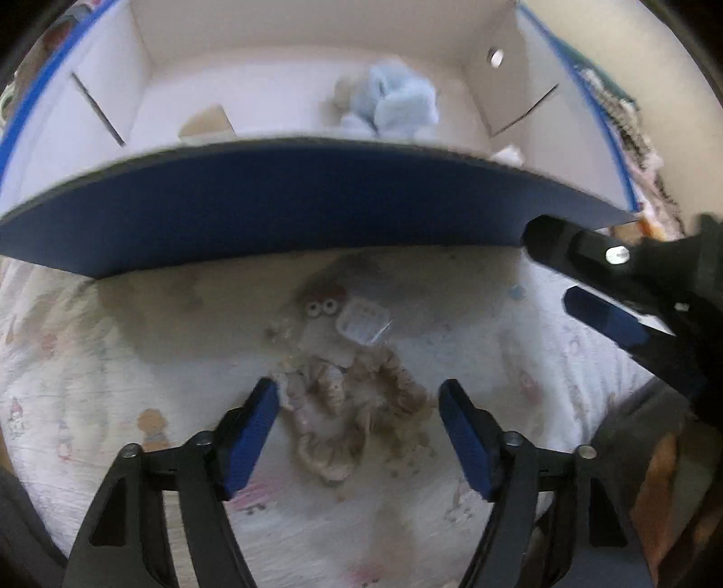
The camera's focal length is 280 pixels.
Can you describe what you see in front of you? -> An open box, blue outside and white inside, sits on a pale patterned cloth with a few small things in it, including a light blue, soft-looking one. In front of it, between my two black and blue gripper fingers, lies a brownish and cream item with two eye-like spots and a clear, shiny part. Part of another dark device and what looks like someone's hand are at the right edge.
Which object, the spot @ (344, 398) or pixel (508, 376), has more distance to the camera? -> Pixel (508, 376).
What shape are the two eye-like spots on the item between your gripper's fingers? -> Round
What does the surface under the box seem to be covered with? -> It seems to be covered with a pale, printed fabric.
